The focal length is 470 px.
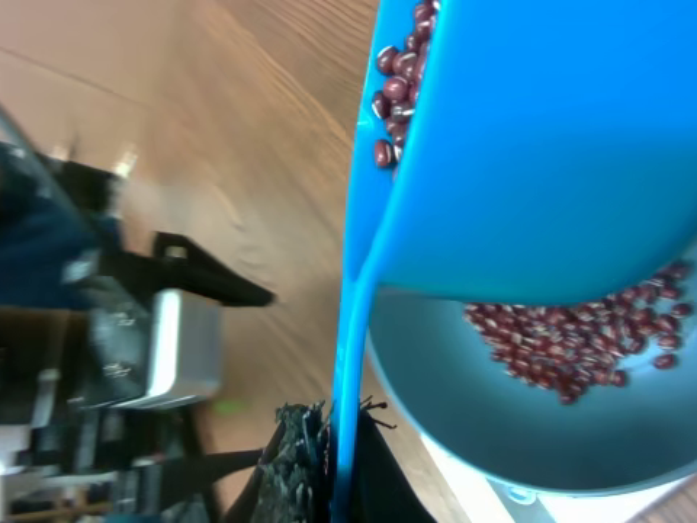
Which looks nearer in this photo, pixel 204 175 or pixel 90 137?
pixel 204 175

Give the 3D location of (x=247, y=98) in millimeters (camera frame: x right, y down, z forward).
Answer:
(-123, -200, 572)

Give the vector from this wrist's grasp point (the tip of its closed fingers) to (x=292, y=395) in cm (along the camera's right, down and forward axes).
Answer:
(-4.8, 8.4, 32.0)

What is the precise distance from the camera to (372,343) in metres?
0.217

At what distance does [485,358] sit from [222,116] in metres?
0.505

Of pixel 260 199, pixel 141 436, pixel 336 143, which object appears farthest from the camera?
pixel 260 199

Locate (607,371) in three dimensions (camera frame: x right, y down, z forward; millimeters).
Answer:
(109, 46, 199)

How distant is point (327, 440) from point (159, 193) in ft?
2.424

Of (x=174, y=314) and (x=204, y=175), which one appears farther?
(x=204, y=175)

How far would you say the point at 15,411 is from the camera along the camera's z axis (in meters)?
0.207

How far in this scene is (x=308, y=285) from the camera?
423 millimetres

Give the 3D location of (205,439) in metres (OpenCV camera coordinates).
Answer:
(-0.156, 0.193, 0.509)

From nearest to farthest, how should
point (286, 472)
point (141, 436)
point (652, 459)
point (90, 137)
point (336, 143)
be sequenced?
point (286, 472), point (652, 459), point (141, 436), point (336, 143), point (90, 137)

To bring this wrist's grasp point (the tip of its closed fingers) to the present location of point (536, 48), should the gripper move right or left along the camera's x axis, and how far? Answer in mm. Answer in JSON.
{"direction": "right", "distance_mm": 28}

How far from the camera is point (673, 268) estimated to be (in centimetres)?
19.1

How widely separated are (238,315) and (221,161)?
0.213 metres

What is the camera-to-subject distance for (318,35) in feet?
1.579

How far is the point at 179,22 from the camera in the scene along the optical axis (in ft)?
2.570

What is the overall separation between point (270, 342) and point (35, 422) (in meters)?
0.249

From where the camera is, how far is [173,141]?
29.01 inches

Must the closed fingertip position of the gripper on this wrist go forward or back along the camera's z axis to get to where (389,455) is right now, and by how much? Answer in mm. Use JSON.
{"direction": "back", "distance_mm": 23}

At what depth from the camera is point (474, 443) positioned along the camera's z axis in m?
0.185

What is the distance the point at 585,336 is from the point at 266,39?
1.667ft

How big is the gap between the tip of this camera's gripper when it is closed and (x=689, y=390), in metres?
0.144

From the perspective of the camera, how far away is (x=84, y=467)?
0.698 feet

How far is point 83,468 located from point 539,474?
0.196 metres

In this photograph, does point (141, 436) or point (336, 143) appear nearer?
point (141, 436)
